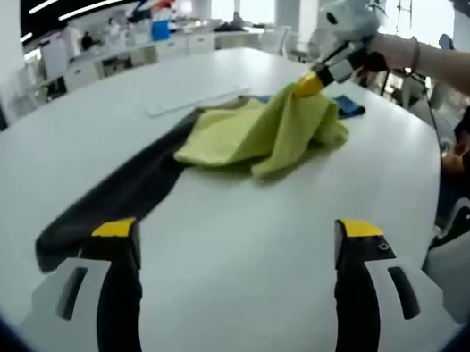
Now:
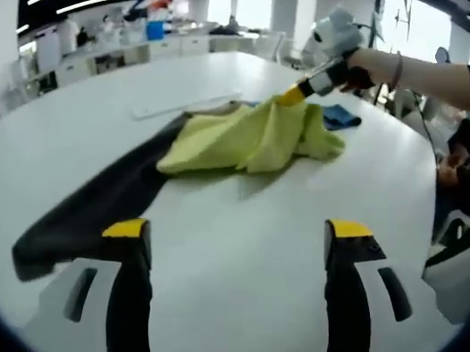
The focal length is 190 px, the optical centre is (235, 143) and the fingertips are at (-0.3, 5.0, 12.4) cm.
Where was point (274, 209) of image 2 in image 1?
[288, 201]
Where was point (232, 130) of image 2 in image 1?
[245, 123]
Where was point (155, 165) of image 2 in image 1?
[171, 157]
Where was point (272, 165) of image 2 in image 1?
[287, 157]
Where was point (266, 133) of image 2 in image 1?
[282, 124]
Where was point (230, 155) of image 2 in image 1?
[243, 147]
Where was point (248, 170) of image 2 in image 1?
[263, 163]
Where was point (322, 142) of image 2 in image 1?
[336, 132]
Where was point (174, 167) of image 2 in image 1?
[189, 160]
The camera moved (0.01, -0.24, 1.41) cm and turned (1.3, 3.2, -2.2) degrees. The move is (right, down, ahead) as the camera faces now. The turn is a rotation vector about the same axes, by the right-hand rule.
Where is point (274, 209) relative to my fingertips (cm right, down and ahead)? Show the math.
Same point in image 1: (288, 201)
Lens distortion: small
Without the rotation = (288, 201) rotated by (-1.3, -3.2, 2.2) degrees = (275, 207)
Disparity in y = 207 - 209 = -2 px, too small to triangulate
Depth ~ 22.1 cm
Right of the camera ~ 4.8 cm
Down from the camera ~ 8.2 cm
Offset = (right, down, depth) - fingertips = (4.8, 8.2, 22.1) - (-0.3, 5.0, 12.4) = (5.1, 3.2, 9.7) cm
Between the fingers? no
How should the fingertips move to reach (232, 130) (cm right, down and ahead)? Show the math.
Same point in image 1: (245, 123)
Lens distortion: small
Without the rotation = (245, 123) rotated by (-1.3, -3.2, 2.2) degrees = (235, 128)
Disparity in x = 235 - 232 = 3 px, too small to triangulate
Depth ~ 27.2 cm
Right of the camera = (x - centre x) * depth / focal length = (232 - 235) * 27.2 / 190 = -0.4 cm
Down from the camera = (y - centre y) * depth / focal length = (130 - 143) * 27.2 / 190 = -1.9 cm
Offset = (right, down, depth) - fingertips = (-0.4, -1.9, 27.2) - (-0.3, 5.0, 12.4) = (-0.1, -6.9, 14.8) cm
Between the fingers? no
